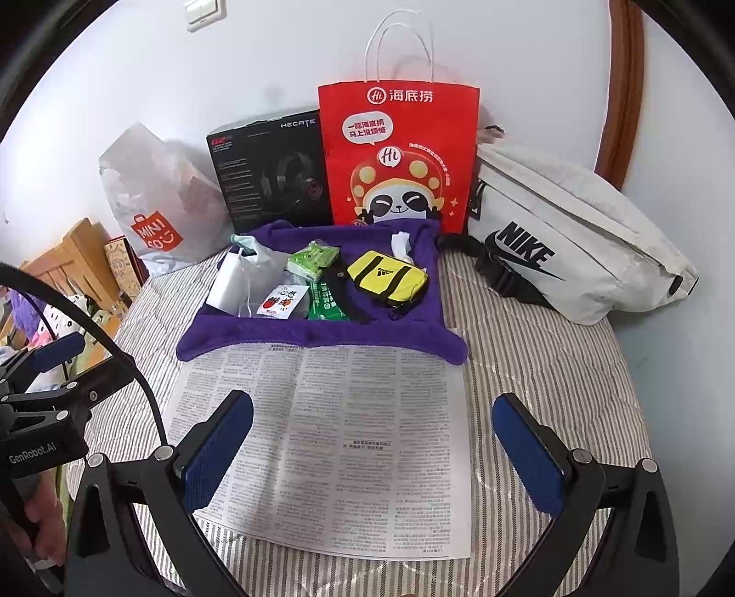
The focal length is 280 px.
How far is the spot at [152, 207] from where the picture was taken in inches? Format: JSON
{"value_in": 13.5}

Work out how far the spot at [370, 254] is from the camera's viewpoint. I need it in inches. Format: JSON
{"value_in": 16.4}

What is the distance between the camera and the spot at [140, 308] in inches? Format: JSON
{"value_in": 16.8}

